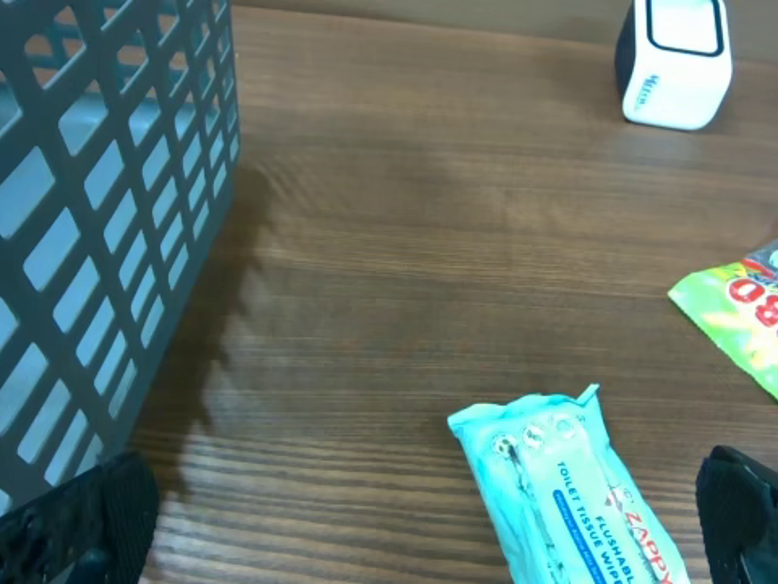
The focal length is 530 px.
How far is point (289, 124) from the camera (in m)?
0.45
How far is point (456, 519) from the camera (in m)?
0.26
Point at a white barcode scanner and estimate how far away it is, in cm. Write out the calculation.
Position in the image: (675, 67)
Opposite edges: (616, 64), (731, 64)
Size in pixels = 731 - 616 = 115 px
Physical size ≈ 10.1 cm
Distance = focal length * physical size / size in pixels = 530 * 10.1 / 115 = 46.5 cm
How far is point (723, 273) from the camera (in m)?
0.37
